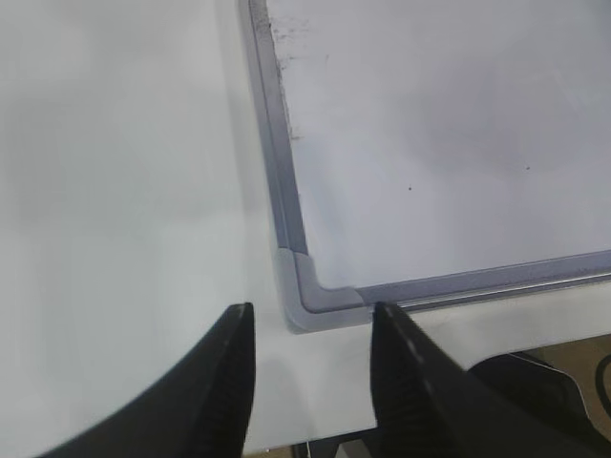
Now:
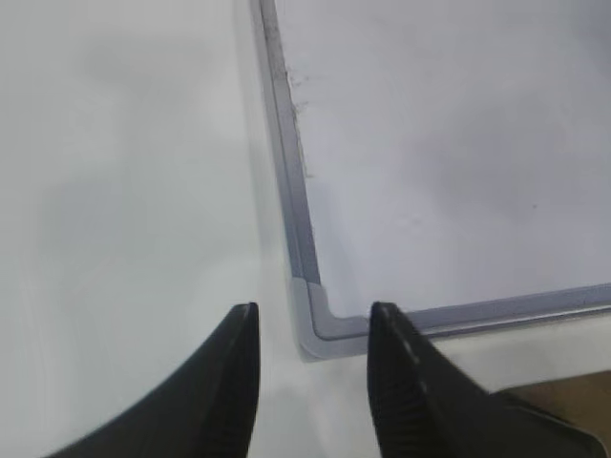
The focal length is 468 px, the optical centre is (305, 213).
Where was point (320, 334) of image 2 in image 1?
[308, 306]
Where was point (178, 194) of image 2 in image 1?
[154, 159]
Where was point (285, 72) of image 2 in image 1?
[269, 24]
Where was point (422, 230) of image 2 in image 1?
[416, 195]
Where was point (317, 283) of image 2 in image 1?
[304, 253]
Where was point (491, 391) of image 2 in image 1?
[485, 361]
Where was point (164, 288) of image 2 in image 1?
[143, 260]
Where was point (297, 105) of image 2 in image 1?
[281, 60]
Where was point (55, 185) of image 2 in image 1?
[22, 151]
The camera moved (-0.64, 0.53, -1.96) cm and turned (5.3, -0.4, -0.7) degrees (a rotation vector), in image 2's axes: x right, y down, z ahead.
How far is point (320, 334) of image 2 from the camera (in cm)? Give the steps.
Match in image 1: (308, 306)
Lens distortion: small
Without the rotation = (308, 306) rotated by (-5.3, 0.4, 0.7) degrees = (310, 352)
Shift in y = 352 − 334 = 18 px
Pixels from centre = 352 − 213 = 139 px
Depth = (focal length × move down − pixels from centre × move ahead) / shift = (468 × 0.53 − 139 × (-1.96)) / 18 = (248.04 − (-272.44)) / 18 = 520.48 / 18 = 28.9 cm
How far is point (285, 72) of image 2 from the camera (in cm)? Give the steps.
Match in image 1: (269, 24)
Lens distortion: small
Without the rotation = (269, 24) rotated by (-5.3, 0.4, 0.7) degrees = (275, 72)
Shift in x = 275 − 285 = -10 px
Pixels from centre = 275 − 305 = -30 px
Depth = (focal length × move right − pixels from centre × move ahead) / shift = (468 × (-0.64) − (-30) × (-1.96)) / (-10) = (-299.52 − 58.8) / (-10) = -358.32 / (-10) = 35.8 cm
